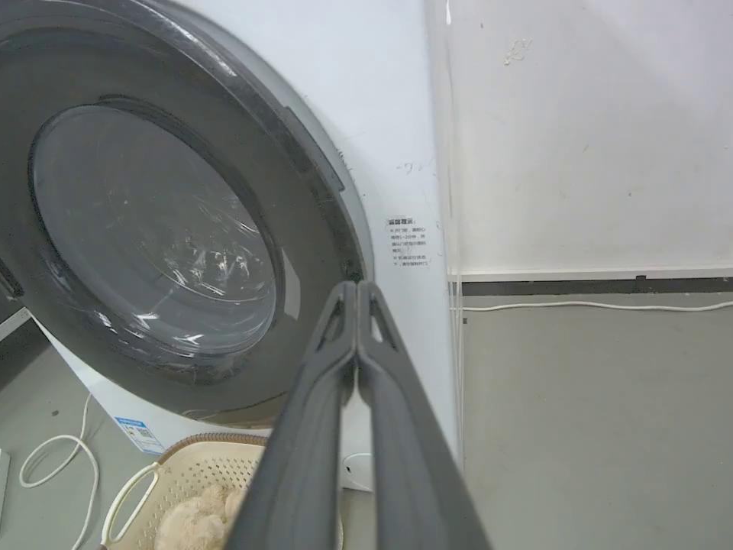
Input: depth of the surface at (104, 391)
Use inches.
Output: 23.7 inches
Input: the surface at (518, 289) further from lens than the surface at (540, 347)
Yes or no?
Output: Yes
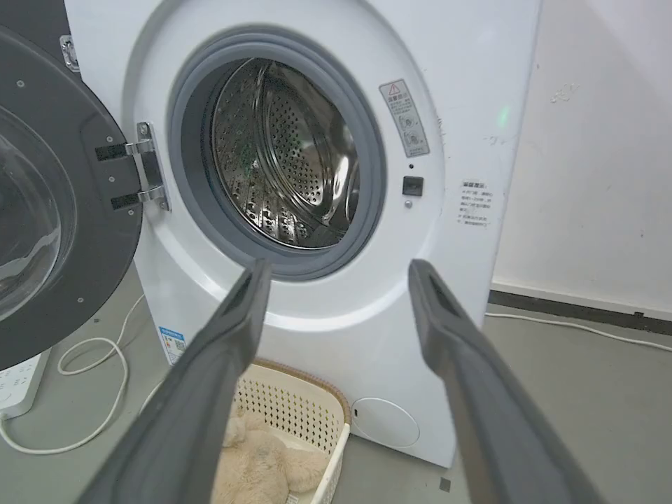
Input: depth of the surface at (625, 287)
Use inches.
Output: 32.7 inches
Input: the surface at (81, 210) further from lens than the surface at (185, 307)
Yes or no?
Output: No
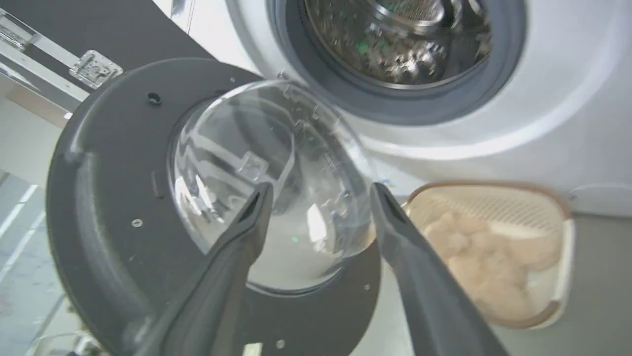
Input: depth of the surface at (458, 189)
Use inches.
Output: 19.9 inches
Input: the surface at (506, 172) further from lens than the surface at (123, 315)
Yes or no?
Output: Yes
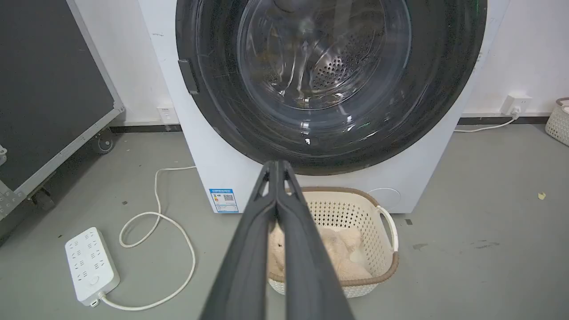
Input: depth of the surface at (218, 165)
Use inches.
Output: 21.9 inches
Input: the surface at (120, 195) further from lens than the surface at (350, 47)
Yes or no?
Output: Yes
